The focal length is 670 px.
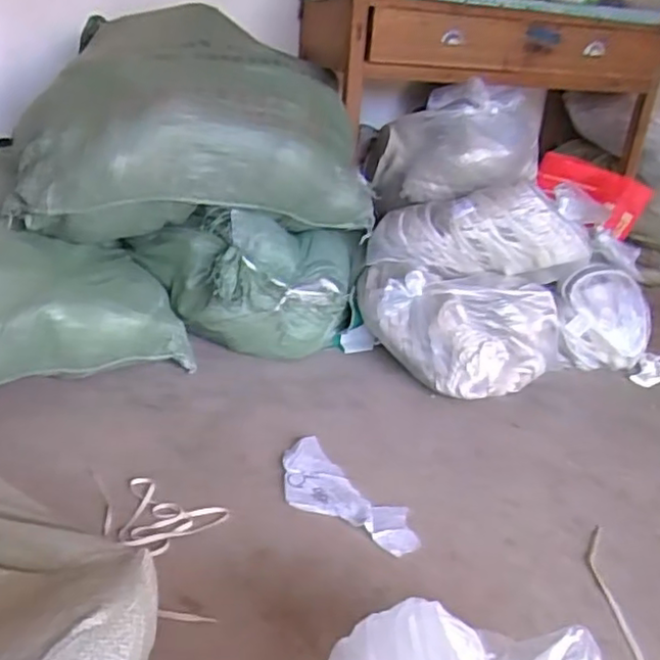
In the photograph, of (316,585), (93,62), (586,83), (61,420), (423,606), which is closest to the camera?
(423,606)

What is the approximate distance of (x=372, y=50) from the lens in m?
1.734

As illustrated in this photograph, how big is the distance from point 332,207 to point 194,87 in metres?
0.384

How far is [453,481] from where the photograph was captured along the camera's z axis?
1141mm

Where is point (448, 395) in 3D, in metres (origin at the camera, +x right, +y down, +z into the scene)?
(0.246, 0.137, 1.400)

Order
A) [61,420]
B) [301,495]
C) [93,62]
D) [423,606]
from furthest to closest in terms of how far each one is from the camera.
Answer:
[93,62] > [61,420] > [301,495] > [423,606]

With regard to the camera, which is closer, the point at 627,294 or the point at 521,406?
the point at 521,406

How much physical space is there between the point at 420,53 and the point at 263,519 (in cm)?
126.0

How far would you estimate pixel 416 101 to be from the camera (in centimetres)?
210.5

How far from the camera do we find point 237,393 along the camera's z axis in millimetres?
1377

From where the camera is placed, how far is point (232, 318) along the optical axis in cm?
142.2

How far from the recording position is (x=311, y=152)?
143.3 centimetres

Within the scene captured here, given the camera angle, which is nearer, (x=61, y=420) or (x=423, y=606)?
(x=423, y=606)

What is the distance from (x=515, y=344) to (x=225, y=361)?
0.638 meters

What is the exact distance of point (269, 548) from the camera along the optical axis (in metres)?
0.966

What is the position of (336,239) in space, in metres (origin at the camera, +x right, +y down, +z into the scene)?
(0.016, -0.218, 1.619)

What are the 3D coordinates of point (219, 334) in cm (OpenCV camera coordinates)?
(-25.3, 1.0, 153.1)

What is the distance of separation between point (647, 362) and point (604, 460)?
460 millimetres

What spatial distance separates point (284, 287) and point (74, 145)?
503 mm

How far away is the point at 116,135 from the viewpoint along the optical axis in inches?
52.01

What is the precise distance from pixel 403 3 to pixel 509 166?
19.36 inches

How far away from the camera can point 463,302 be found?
4.674ft

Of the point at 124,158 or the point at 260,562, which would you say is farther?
the point at 124,158
